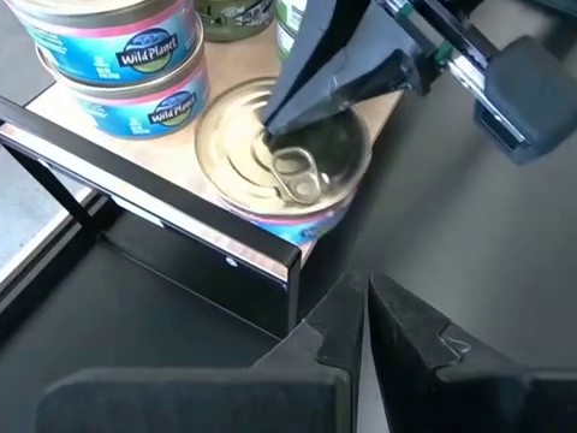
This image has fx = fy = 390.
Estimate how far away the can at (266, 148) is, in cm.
20.4
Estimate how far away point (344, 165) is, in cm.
20.1
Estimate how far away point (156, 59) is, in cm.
19.5
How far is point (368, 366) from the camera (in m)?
0.335
